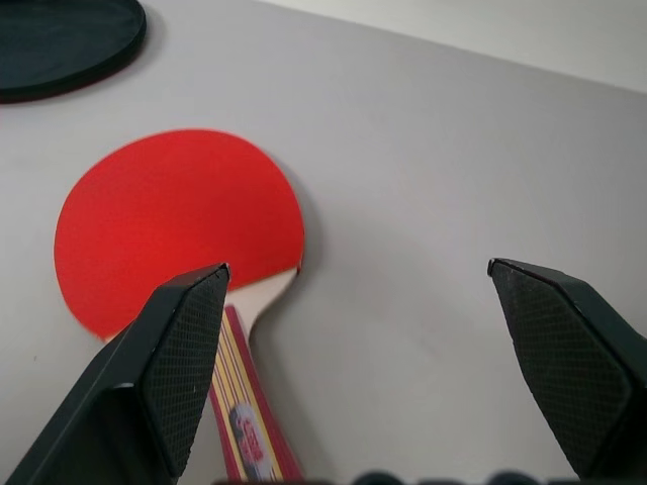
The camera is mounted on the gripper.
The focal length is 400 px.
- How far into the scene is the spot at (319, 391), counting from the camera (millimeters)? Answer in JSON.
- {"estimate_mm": 198}
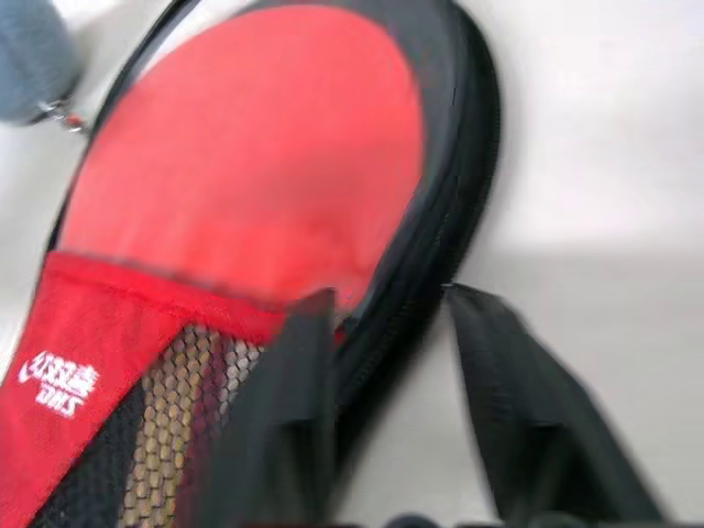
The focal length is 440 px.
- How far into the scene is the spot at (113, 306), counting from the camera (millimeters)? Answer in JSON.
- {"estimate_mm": 151}
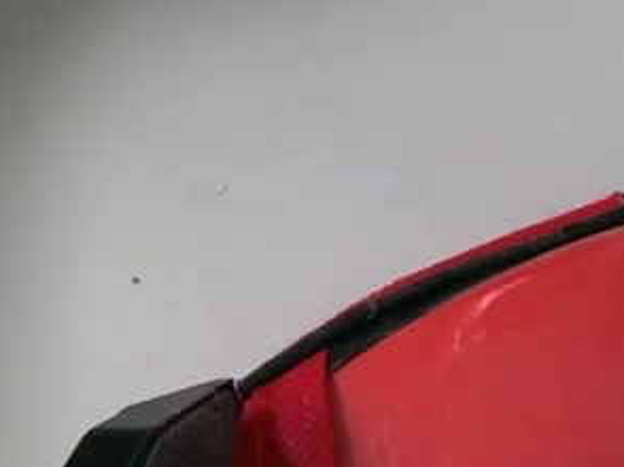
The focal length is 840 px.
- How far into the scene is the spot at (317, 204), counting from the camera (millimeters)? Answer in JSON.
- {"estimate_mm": 173}
